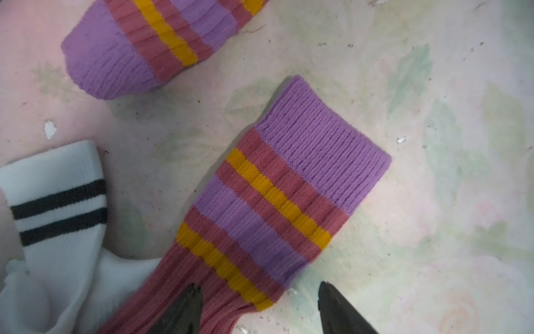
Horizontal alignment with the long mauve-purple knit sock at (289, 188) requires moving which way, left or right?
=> Right
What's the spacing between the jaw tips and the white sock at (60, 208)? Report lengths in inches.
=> 5.5 inches
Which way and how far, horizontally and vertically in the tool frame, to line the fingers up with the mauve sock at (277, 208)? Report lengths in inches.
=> Right by 0.4 inches; up by 0.9 inches
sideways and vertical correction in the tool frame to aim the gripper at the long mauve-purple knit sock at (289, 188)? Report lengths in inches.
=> Right by 0.7 inches; up by 1.3 inches
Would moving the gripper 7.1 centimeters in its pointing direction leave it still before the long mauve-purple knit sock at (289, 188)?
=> No
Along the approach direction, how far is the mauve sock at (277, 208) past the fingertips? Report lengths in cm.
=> 2.8 centimeters
